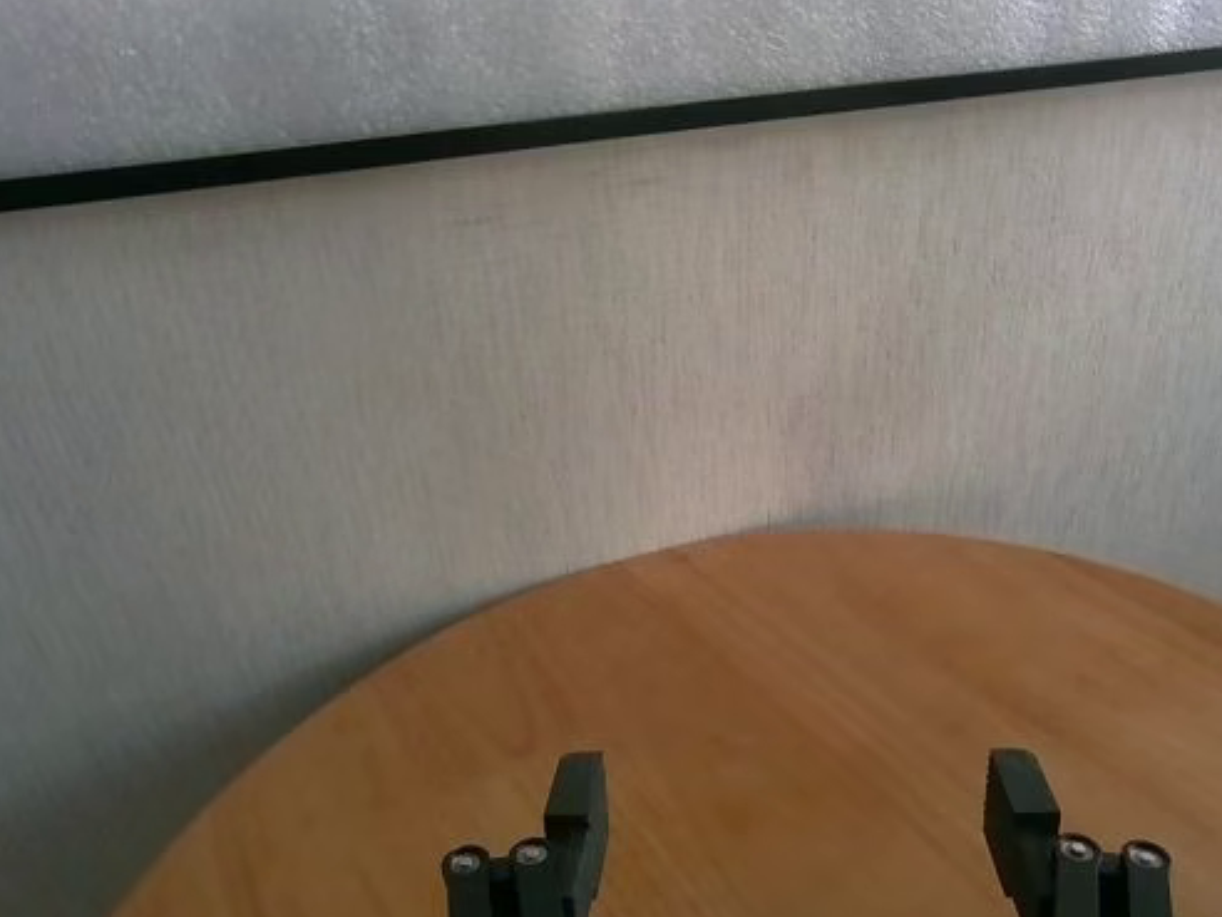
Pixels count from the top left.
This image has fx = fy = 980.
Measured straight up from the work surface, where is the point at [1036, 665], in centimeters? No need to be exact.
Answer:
0
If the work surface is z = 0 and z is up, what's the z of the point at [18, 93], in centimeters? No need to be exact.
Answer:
28
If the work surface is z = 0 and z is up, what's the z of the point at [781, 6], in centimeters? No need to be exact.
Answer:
28
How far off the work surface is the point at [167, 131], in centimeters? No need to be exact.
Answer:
26
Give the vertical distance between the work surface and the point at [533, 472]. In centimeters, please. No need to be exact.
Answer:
7
